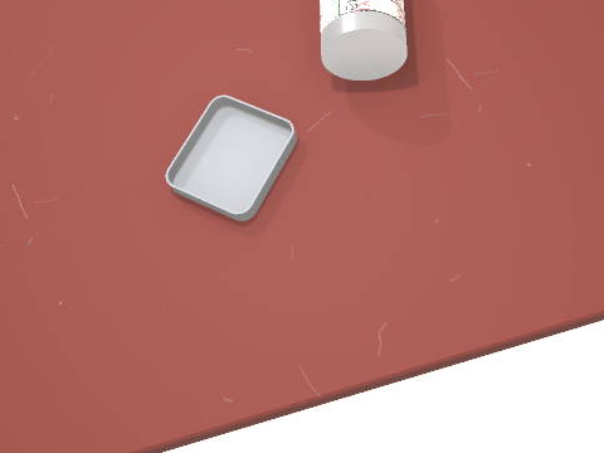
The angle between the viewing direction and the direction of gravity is 23°.
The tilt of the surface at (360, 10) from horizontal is 1°.
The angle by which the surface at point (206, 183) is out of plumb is 90°.
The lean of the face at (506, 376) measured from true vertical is 90°.
